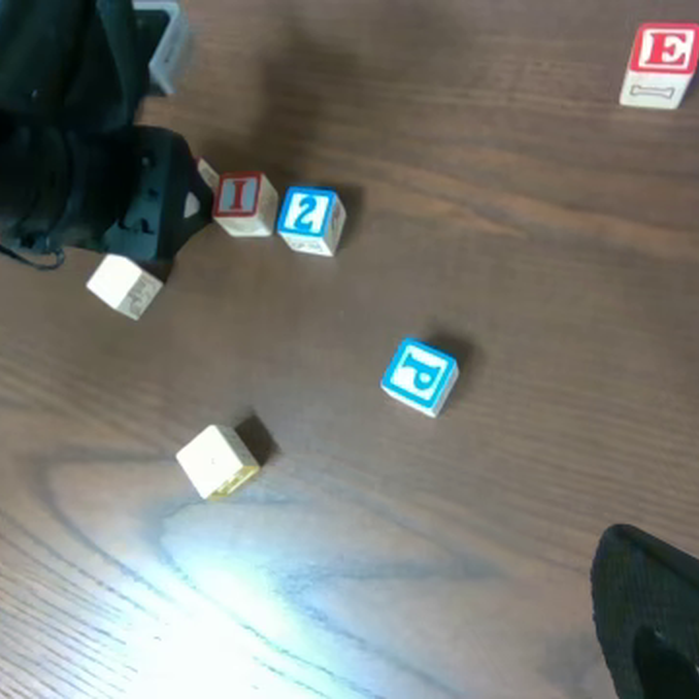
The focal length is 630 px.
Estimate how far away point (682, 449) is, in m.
0.304
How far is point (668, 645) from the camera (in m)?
0.077
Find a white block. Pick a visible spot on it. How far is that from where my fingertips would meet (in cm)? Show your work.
Where the fingertips would meet: at (274, 577), depth ≈ 9.5 cm
White block: at (123, 284), depth ≈ 39.8 cm
Forward = object depth − fingertip depth = 39.8 − 9.5 = 30.3 cm
Right of the fingertips ≈ -9.6 cm
Down from the fingertips ≈ -7.4 cm
Straight-line distance = √(forward² + right² + down²) = √(30.3² + (-9.6)² + (-7.4)²) = 32.6 cm
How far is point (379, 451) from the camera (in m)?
0.352
